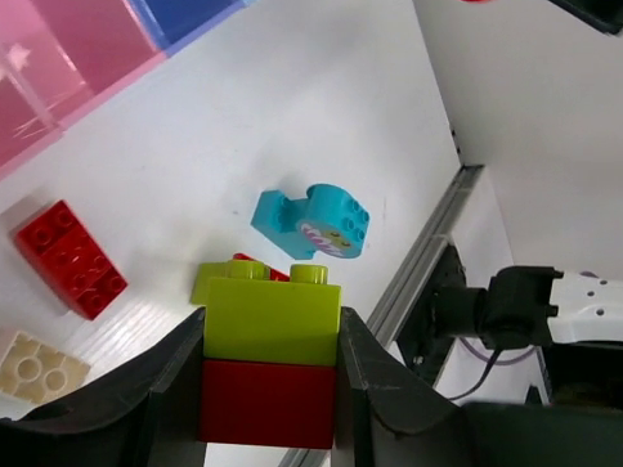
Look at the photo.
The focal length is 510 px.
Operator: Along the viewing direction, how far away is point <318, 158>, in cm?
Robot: 48.5 cm
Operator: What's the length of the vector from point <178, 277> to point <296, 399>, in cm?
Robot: 24.9 cm
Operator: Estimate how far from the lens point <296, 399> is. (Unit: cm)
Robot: 11.7 cm
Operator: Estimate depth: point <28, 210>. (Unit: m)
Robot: 0.272 m
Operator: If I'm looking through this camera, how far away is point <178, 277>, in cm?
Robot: 34.9 cm
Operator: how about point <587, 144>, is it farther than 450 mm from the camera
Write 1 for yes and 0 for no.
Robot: 1
